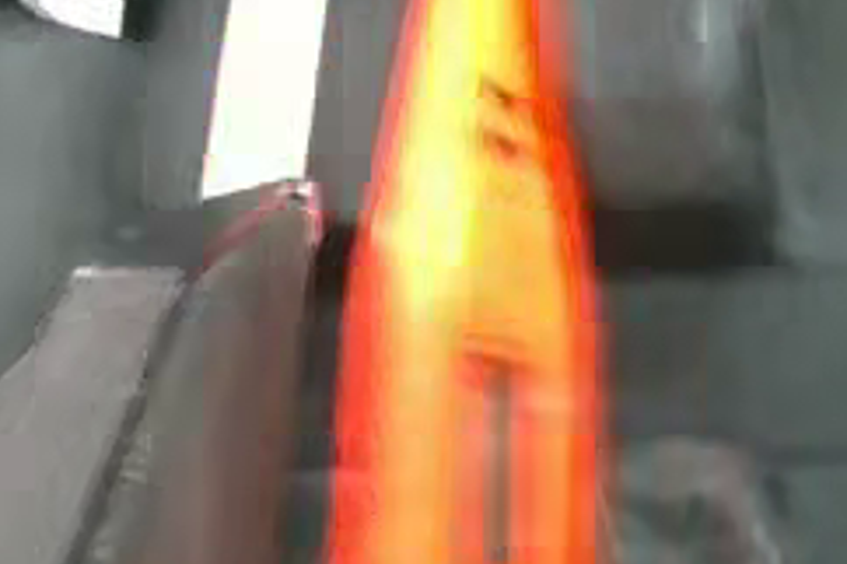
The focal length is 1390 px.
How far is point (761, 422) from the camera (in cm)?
11.9
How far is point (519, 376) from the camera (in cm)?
10.7
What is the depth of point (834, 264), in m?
0.12
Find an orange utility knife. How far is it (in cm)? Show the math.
Pixel: (474, 369)
Endpoints: (337, 387), (602, 404)
Size in the image = sqrt((602 - 337)^2 + (404 - 387)^2) = 266 px
Physical size ≈ 2.1 cm
Distance = focal length * physical size / size in the image = 1390 * 2.1 / 266 = 11.0 cm
